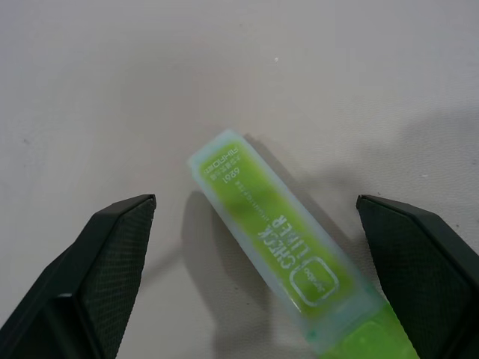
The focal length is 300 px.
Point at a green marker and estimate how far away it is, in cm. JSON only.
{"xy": [273, 250], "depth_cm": 9.1}
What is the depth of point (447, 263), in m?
0.061
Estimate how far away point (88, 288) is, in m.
0.059
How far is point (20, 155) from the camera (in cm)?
15.3
